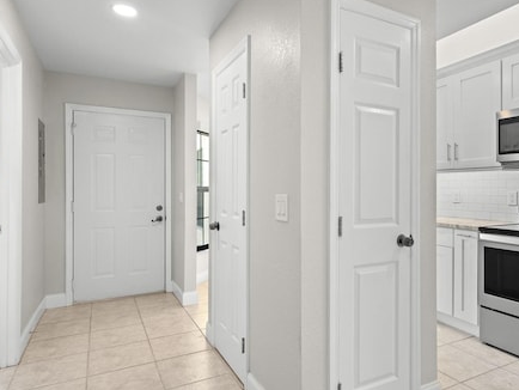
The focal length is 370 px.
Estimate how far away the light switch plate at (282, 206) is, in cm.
187.4
